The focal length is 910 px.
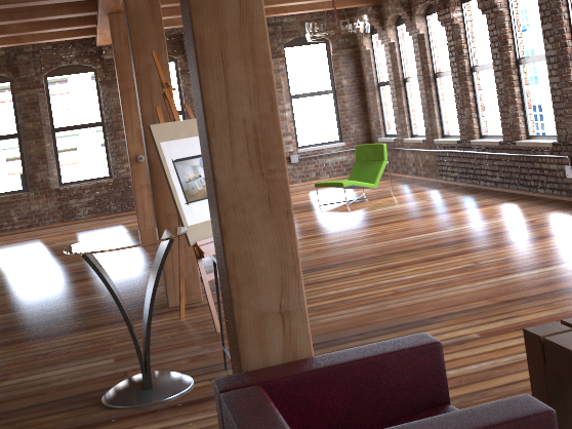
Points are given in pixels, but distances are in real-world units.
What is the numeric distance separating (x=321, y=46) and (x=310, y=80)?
71 centimetres

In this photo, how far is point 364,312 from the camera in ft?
22.0

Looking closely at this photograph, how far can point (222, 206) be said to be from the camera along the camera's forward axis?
139 inches

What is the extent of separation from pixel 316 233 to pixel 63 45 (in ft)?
25.3

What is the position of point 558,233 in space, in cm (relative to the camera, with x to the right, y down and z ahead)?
(258, 19, 855)

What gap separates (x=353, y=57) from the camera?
57.7ft

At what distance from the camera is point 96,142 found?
665 inches

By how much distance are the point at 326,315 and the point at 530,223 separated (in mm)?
3447

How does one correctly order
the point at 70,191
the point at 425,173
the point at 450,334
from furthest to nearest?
the point at 70,191, the point at 425,173, the point at 450,334

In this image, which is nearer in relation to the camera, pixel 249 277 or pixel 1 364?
pixel 249 277

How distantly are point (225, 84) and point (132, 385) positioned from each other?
2.58 metres

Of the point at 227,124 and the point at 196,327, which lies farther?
the point at 196,327

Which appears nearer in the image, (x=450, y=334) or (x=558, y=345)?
(x=558, y=345)

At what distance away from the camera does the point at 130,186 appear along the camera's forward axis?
1693cm

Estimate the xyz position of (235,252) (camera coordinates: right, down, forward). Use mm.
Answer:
(-192, 143, 3554)

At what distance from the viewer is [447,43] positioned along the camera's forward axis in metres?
13.1

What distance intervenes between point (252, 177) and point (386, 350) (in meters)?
0.83

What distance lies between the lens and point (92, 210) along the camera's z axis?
1683 centimetres

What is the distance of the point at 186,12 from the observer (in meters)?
3.54

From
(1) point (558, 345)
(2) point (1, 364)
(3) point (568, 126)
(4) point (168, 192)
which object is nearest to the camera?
(1) point (558, 345)

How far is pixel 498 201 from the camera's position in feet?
36.9

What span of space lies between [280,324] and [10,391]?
10.3 ft

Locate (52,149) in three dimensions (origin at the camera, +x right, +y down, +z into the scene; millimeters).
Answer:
(-4183, -1190, 16661)
